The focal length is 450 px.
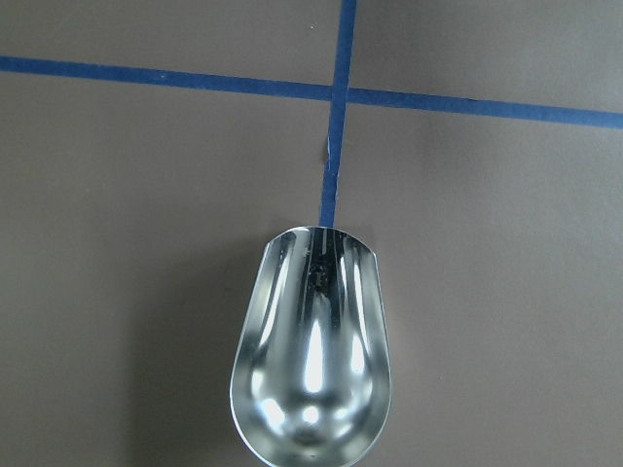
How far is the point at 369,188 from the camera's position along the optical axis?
1.008 ft

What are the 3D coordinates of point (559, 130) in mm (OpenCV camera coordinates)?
(167, -69, 305)

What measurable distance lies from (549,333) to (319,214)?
0.591ft

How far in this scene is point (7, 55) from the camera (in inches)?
11.90

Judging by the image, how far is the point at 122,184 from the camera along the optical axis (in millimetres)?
307

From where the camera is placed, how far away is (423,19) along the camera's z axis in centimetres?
30.0

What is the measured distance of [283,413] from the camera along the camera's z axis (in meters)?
0.279

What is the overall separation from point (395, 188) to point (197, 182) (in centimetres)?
13.5

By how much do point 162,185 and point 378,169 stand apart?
0.485 feet

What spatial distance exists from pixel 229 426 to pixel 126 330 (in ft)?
0.324

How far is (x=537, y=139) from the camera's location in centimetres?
30.5

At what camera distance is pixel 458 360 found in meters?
0.314

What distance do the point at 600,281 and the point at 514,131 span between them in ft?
0.394

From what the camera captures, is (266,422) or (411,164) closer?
(266,422)

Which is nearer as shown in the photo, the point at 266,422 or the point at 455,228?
the point at 266,422

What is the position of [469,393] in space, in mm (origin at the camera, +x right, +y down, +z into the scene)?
(110, 113, 316)

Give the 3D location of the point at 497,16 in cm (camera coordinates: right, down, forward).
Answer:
(12.4, -14.4, 30.0)

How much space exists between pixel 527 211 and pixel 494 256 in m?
0.038

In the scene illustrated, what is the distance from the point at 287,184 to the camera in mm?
307

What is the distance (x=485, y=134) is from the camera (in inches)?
12.00

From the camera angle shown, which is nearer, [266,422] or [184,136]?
[266,422]
